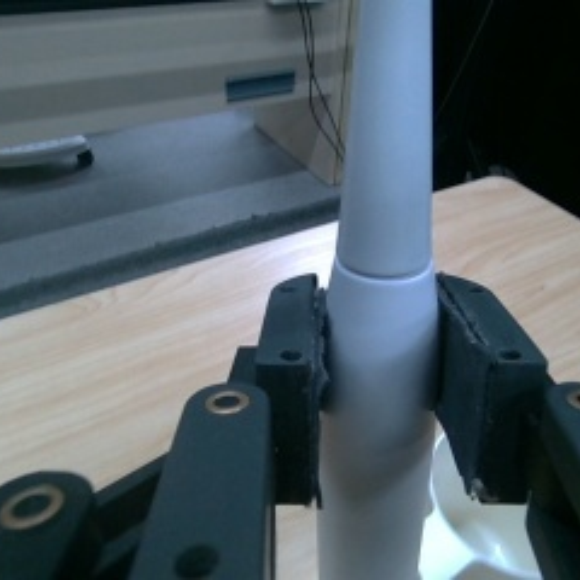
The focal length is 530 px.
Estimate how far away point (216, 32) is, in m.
1.30
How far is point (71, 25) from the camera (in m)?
1.13
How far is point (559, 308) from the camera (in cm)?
47.0
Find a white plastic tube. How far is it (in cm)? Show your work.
Position in the image: (383, 308)
Edge pixels: (331, 288), (434, 291)
Apparent size = sqrt((434 - 331)**2 + (291 - 288)**2) = 103 px
True size ~ 1.8 cm
Distance from the camera = focal length * true size / apparent size = 530 * 1.8 / 103 = 9.3 cm
